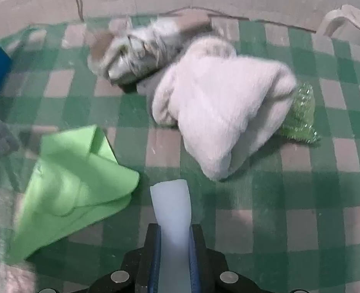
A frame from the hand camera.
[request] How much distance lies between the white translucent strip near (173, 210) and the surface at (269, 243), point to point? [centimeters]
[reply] 10.2 cm
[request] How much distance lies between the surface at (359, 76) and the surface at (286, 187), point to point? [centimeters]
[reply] 18.1 cm
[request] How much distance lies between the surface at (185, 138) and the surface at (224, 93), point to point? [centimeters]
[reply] 4.4 cm
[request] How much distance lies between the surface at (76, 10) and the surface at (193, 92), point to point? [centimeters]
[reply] 88.1 cm
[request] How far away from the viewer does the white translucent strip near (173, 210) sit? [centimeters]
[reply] 11.7 cm
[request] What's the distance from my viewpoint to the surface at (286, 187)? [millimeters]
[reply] 189 mm
